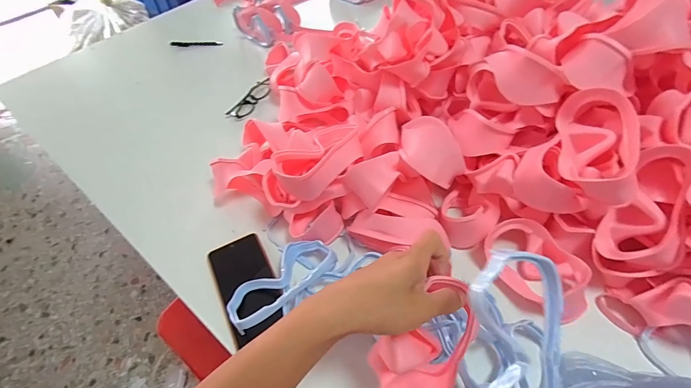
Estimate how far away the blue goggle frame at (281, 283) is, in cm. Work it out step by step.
Edge pixels: (232, 324), (329, 248)
Actual size ≈ 16.0 cm
Size in the image = √((329 − 232)² + (324 − 248)²) = 123 px
Focal length ≈ 360 px
Depth = focal length × actual size ÷ size in the image = 360 × 16.0 ÷ 123 = 46.8 cm
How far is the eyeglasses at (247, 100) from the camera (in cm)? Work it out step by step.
Edge pixels: (230, 117), (269, 78)
Actual size ≈ 12.2 cm
Size in the image = √((269 − 230)² + (117 − 78)²) = 55 px
Depth = focal length × actual size ÷ size in the image = 360 × 12.2 ÷ 55 = 79.9 cm
